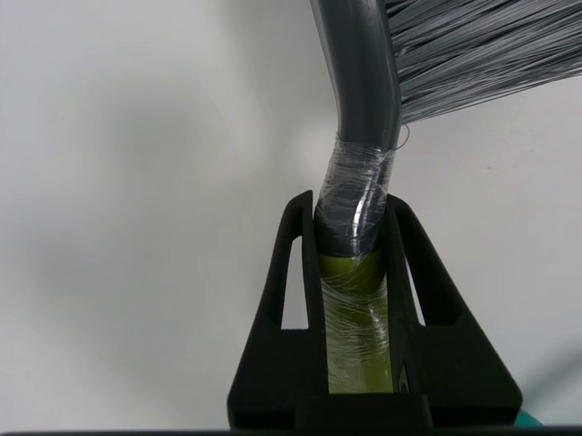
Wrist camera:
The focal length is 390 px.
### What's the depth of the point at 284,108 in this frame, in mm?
It's about 195 mm away.

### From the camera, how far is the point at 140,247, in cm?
25.1 cm or so.

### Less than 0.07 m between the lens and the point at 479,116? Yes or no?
no

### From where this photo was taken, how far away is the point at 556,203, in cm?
The camera is 17.3 cm from the point at 556,203.

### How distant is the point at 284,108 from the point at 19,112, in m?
The distance is about 0.160 m.

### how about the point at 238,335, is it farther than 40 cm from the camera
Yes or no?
no

